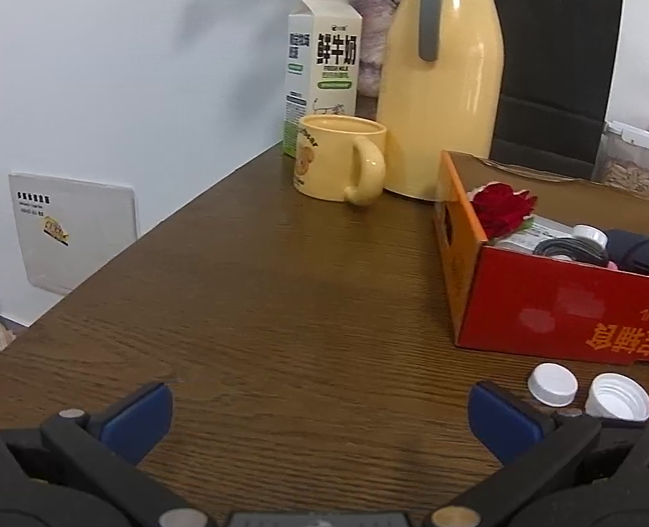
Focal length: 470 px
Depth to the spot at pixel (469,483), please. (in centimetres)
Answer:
18.8
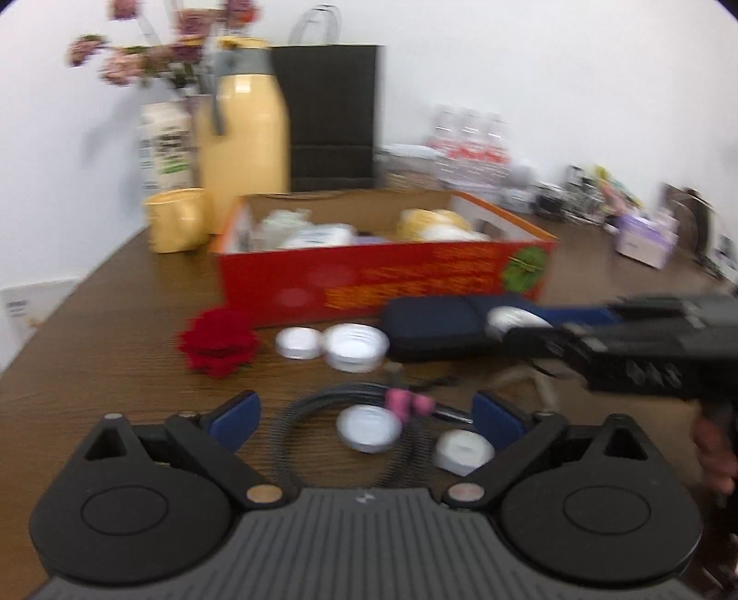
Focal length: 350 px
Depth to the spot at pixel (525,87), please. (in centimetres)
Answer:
65.1
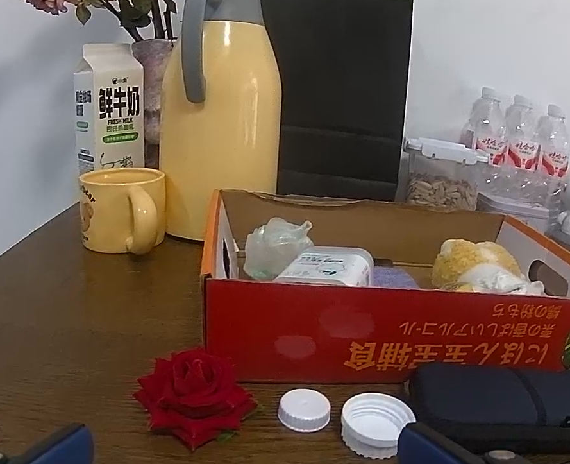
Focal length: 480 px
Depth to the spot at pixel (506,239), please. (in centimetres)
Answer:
50.2
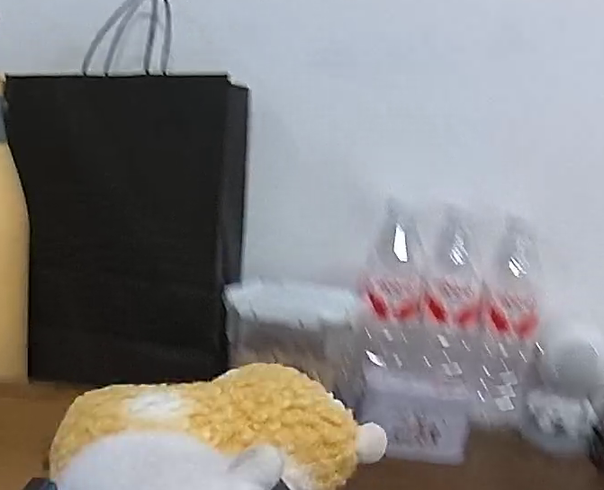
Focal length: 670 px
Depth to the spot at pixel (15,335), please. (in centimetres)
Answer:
55.8
